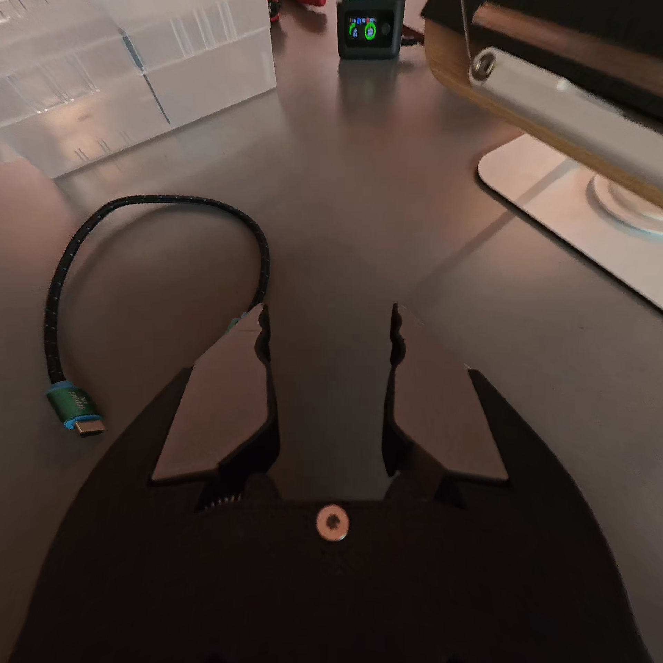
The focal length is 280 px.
The spot at column 63, row 203 lies at roughly 0.266 m from the camera.
The spot at column 589, row 69 lies at roughly 0.123 m from the camera.
Relative to the camera, the spot at column 119, row 192 is deeper than the spot at column 115, row 425 by 0.098 m.
A string stretched from the spot at column 115, row 425 to the spot at column 404, row 40 would measure 0.501 m.
The vector from the spot at column 119, row 192 to the spot at column 589, row 69 has a length of 0.351 m.
